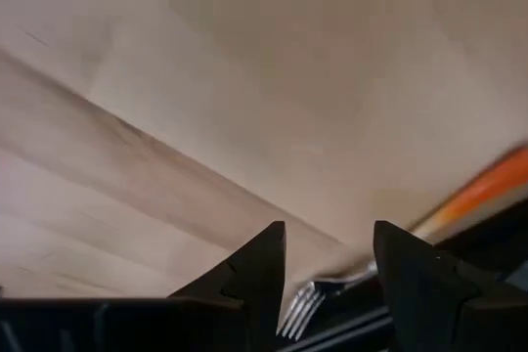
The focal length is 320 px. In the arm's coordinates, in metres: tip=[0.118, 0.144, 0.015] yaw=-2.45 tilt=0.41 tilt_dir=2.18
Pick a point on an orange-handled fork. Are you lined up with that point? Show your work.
Orange-handled fork: at (525, 164)
Going straight down, the gripper lands at: (333, 178)
Offset right in the image: about 0.072 m
Offset up in the image: about 0.010 m
Image right, in the arm's axes = (cos(yaw), sin(yaw)) = (cos(-2.45), sin(-2.45)) = (-0.770, -0.638)
Image up, in the arm's axes = (-sin(yaw), cos(yaw)) = (0.638, -0.770)
Move = offset right * image right + offset up * image up = 0.072 * (-0.770, -0.638) + 0.010 * (0.638, -0.770) = (-0.049, -0.054) m
Goal = tip + move = (0.118, 0.144) + (-0.049, -0.054) = (0.069, 0.090) m
Length of the move = sqrt((-0.049)^2 + (-0.054)^2) = 0.073 m
Lined up (within 0.02 m)? 0.073 >= 0.02, so no
